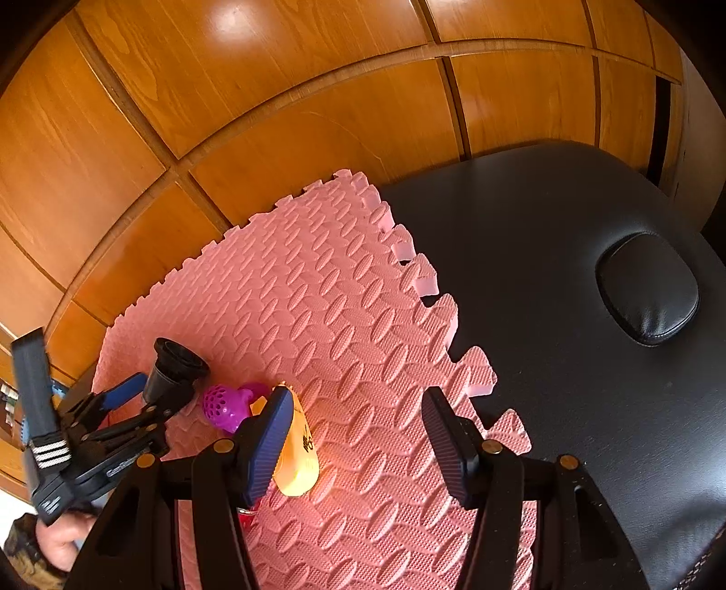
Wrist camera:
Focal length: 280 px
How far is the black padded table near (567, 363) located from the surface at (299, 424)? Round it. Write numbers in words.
seven inches
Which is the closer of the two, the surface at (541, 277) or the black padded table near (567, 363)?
the black padded table near (567, 363)
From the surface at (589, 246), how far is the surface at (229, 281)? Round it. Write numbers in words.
fifteen inches
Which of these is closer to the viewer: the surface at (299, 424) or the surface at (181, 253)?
the surface at (299, 424)
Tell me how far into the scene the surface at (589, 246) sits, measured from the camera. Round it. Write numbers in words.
seven inches
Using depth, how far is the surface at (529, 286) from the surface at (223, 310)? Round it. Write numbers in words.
eleven inches
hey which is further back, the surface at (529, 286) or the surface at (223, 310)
the surface at (223, 310)
